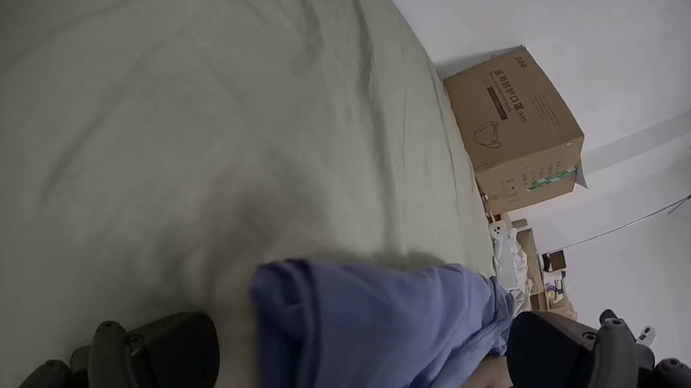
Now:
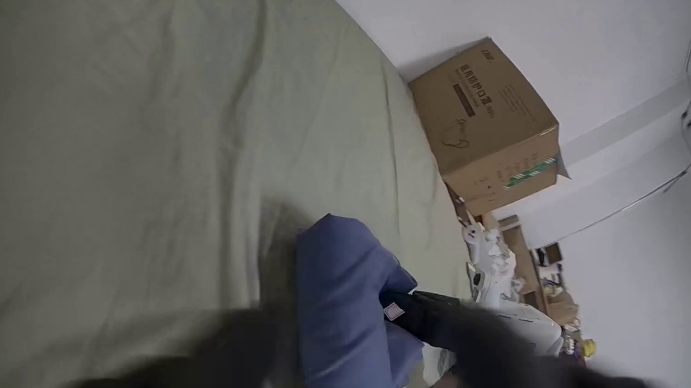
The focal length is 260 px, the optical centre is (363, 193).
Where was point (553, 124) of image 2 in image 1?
[579, 135]
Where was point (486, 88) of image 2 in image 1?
[519, 94]
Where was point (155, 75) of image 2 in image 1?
[293, 38]
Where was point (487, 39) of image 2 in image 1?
[521, 47]
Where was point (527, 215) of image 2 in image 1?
[540, 219]
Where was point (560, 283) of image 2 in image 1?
[561, 290]
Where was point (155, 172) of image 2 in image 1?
[315, 135]
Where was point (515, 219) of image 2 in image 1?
[524, 222]
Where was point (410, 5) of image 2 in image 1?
[455, 6]
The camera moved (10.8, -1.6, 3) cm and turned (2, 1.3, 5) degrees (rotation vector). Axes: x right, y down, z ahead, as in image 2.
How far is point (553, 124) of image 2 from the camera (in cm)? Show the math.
In image 1: (579, 135)
Lens distortion: too large to triangulate
Depth ≈ 75.1 cm
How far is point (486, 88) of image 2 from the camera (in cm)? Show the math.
In image 1: (519, 94)
Lens distortion: too large to triangulate
Depth ≈ 97.2 cm
